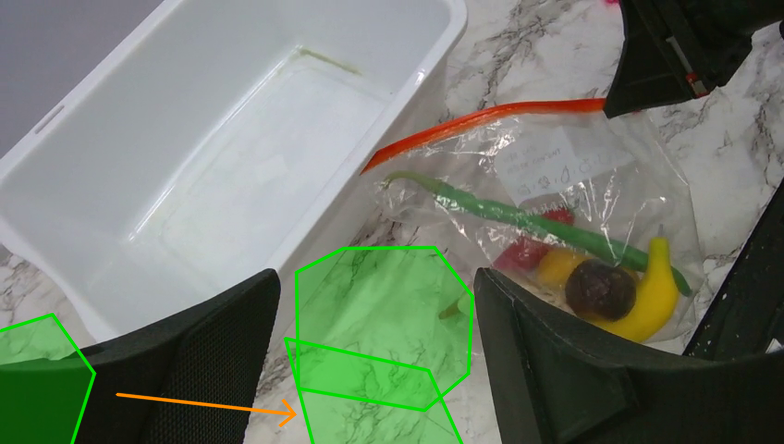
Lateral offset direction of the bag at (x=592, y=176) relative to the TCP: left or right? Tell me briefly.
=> From what I can see, right.
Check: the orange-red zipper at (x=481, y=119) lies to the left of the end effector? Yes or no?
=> No.
